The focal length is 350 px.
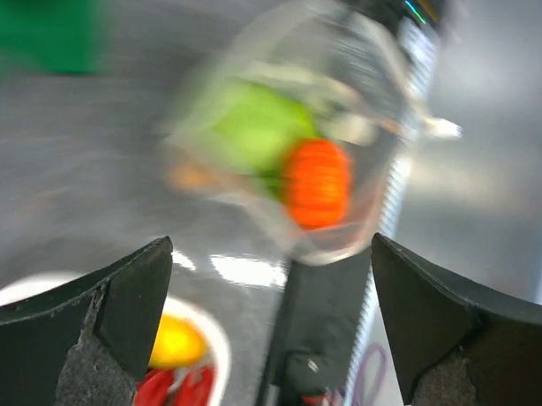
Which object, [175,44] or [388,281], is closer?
[388,281]

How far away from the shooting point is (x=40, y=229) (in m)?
0.381

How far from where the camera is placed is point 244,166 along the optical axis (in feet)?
1.014

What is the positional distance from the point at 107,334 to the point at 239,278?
1.188 ft

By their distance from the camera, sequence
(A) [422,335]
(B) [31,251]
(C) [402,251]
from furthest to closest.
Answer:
(B) [31,251] → (C) [402,251] → (A) [422,335]

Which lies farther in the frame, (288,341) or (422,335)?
(288,341)

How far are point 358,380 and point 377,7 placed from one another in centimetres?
53.3

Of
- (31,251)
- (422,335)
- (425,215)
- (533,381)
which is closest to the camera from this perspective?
(533,381)

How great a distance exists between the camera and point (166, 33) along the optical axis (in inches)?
15.78

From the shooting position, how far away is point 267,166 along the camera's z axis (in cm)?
31.3

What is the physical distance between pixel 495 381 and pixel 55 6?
0.457 m

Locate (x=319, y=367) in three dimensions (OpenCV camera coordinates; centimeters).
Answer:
(6.8, 23.0, 48.1)

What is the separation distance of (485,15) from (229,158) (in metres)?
0.491

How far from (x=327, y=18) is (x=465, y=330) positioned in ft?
0.735

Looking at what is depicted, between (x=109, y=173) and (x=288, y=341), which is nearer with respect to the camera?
(x=109, y=173)

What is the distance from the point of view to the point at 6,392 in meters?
0.061

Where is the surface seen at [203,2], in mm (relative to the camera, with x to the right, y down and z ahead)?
(-81, -240, 409)

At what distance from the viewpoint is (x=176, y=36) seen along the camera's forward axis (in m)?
0.404

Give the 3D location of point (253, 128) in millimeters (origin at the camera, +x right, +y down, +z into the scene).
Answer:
(-15, -64, 296)

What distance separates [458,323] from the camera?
78 mm

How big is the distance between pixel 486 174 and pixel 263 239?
0.379m

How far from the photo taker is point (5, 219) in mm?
372

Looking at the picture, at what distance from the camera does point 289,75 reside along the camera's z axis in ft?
0.993
